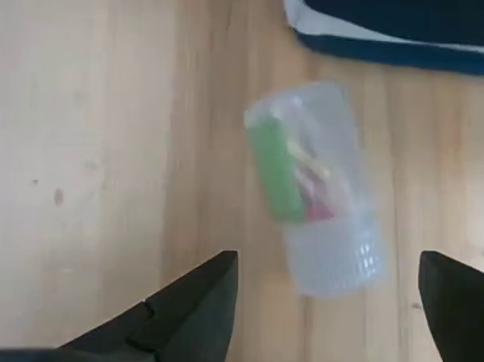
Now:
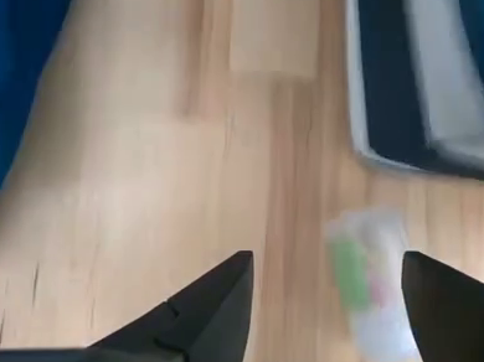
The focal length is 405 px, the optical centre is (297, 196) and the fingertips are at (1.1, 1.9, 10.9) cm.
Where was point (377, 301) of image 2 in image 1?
[320, 210]
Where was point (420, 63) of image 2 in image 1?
out of view
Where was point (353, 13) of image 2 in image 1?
out of view
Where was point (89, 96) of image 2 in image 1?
out of view
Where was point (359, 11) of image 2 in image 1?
out of view
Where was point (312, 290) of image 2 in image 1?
[237, 218]
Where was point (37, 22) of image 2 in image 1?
out of view
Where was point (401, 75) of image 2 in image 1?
out of view
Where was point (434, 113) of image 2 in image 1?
out of view
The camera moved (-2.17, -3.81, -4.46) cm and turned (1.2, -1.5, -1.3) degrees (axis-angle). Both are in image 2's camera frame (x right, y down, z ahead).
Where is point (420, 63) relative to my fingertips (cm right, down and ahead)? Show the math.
Match in image 1: out of view, so can't triangulate
Depth by eye ~ 9.9 cm
Right of the camera = (x - centre x) * depth / focal length = (420 - 297) * 9.9 / 405 = 3.0 cm
Down from the camera = (y - centre y) * depth / focal length = (63 - 196) * 9.9 / 405 = -3.3 cm
From the fingertips = (right, down, depth) - fingertips = (3.0, -3.3, 9.9) - (1.1, 1.9, 10.9) = (1.9, -5.2, -1.0) cm
Between the fingers? no
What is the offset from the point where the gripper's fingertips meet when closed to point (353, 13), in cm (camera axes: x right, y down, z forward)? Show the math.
Match in image 1: out of view, so can't triangulate
Depth by eye ~ 17.2 cm
Right of the camera = (x - centre x) * depth / focal length = (353 - 297) * 17.2 / 405 = 2.4 cm
Down from the camera = (y - centre y) * depth / focal length = (13 - 196) * 17.2 / 405 = -7.8 cm
From the fingertips = (right, down, depth) - fingertips = (2.4, -7.8, 17.2) - (1.1, 1.9, 10.9) = (1.3, -9.7, 6.3) cm
Between the fingers? no
